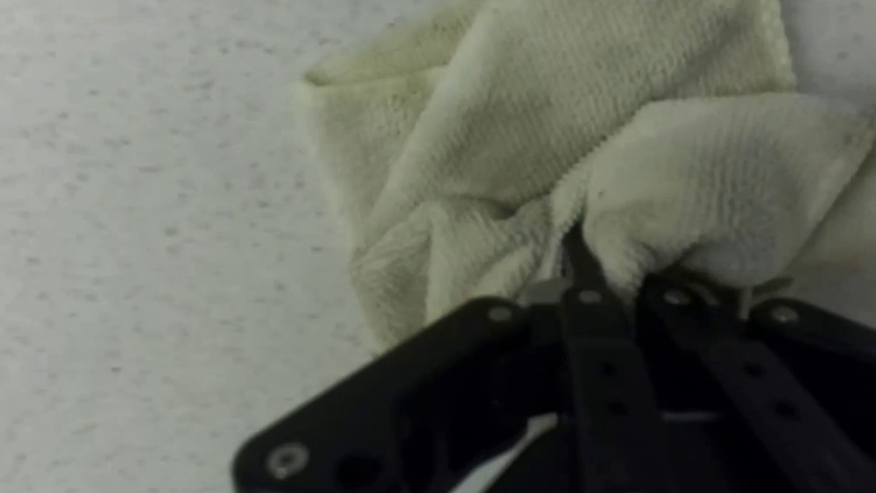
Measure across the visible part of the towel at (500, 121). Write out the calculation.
Physical size: about 12.3 cm
Endpoints: (323, 172), (787, 41)
Apparent size = sqrt((787 - 323)^2 + (172 - 41)^2) = 482 px
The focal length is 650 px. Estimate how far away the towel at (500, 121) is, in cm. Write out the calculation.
Distance from the camera = focal length * physical size / apparent size = 650 * 12.3 / 482 = 16.6 cm
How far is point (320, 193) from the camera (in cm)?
17.2
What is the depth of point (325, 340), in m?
0.186
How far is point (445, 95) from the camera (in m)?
0.162
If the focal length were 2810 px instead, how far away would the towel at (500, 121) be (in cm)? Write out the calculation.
Distance from the camera = focal length * physical size / apparent size = 2810 * 12.3 / 482 = 71.7 cm
